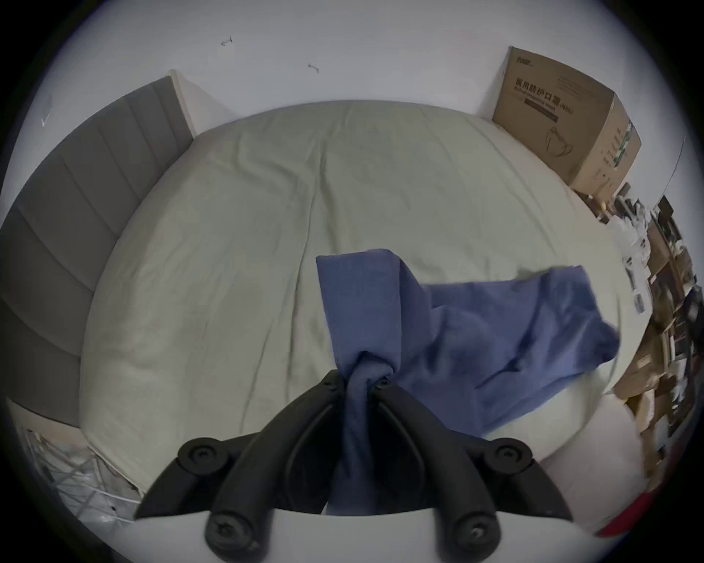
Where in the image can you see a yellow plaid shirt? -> Not in the image
